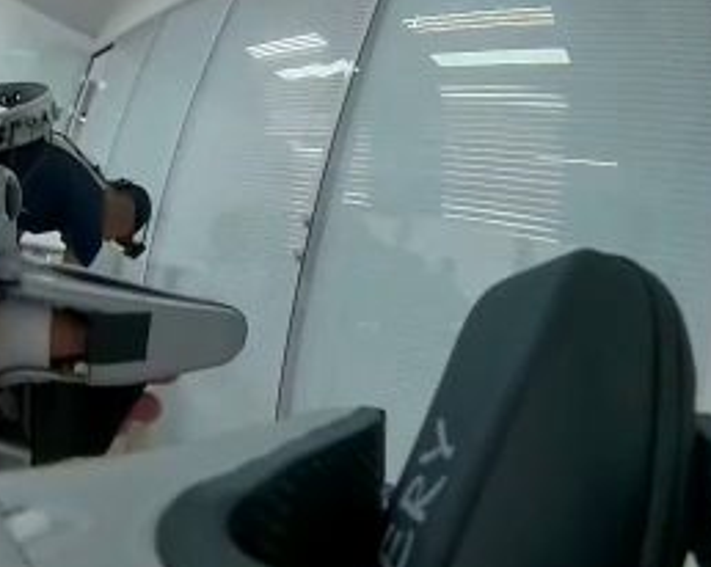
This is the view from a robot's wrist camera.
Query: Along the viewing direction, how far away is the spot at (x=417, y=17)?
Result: 1.120 meters
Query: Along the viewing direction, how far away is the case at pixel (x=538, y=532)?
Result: 0.073 meters
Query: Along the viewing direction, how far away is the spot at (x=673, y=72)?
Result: 0.616 meters
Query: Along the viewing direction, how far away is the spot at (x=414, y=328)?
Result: 1.010 meters
